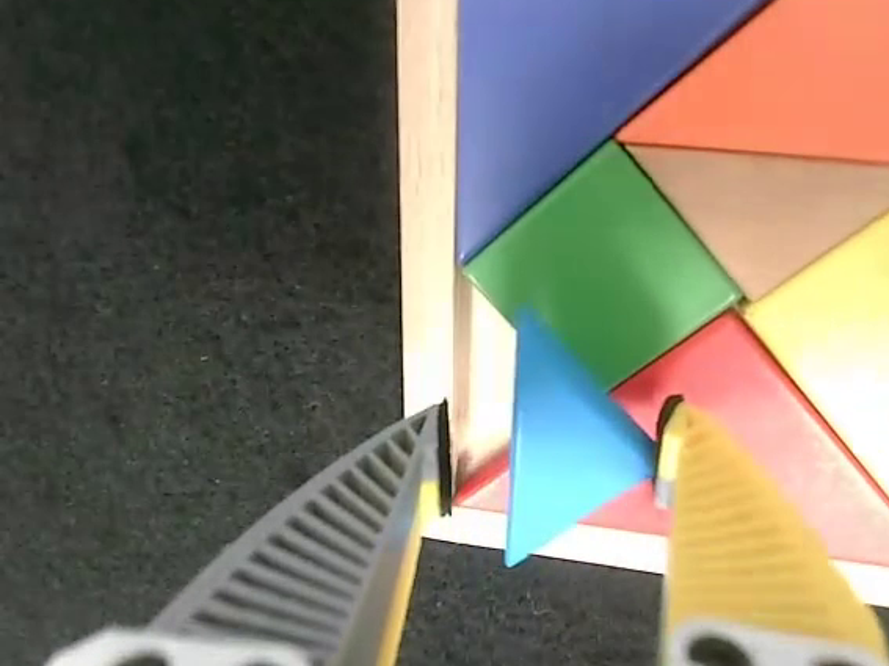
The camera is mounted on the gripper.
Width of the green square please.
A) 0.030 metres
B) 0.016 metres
A) 0.030 metres
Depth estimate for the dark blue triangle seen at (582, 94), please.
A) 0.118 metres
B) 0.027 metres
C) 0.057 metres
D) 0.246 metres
A) 0.118 metres
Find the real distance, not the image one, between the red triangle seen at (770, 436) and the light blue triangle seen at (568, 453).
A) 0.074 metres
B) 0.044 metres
B) 0.044 metres
